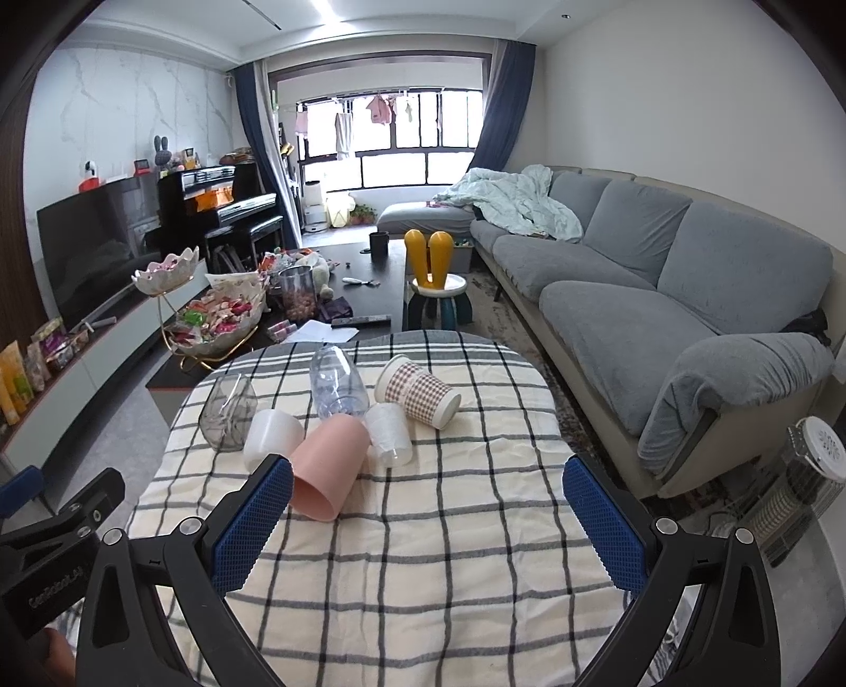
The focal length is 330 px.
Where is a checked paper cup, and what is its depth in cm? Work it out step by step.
Position in the image: (418, 397)
Opposite edges: (381, 374), (455, 412)
Size in the image = √((455 − 381)² + (412 − 374)²) = 83 px
Actual size ≈ 10.2 cm
Depth = focal length × actual size / size in the image = 330 × 10.2 / 83 = 40.6 cm
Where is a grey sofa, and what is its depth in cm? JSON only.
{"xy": [661, 275], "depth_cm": 111.4}
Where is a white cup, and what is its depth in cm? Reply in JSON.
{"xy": [273, 436], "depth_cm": 31.8}
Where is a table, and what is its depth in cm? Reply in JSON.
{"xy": [450, 555], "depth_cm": 26.7}
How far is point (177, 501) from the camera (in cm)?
28.7
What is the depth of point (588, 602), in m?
0.208
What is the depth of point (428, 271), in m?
1.415
